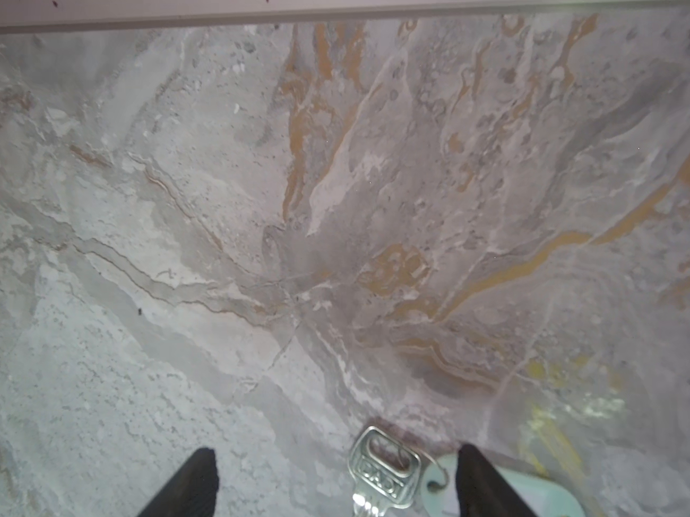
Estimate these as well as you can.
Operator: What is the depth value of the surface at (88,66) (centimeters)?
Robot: ~17.3 cm
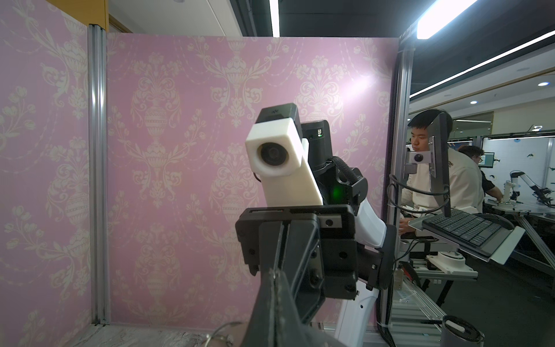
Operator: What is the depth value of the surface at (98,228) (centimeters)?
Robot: ~68.3 cm
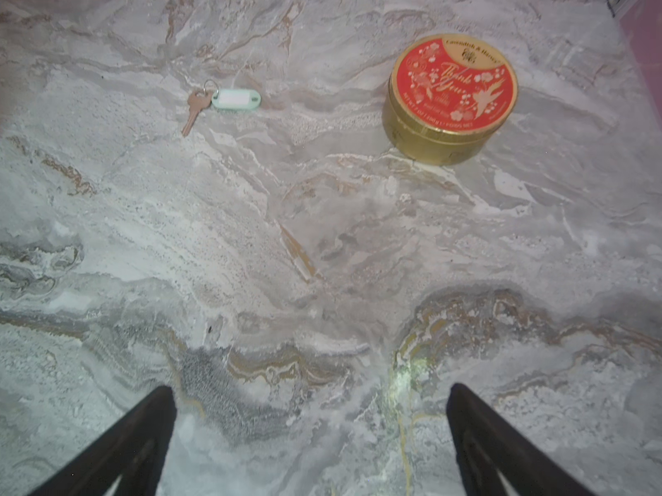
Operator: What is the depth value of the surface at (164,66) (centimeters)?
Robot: ~27.9 cm
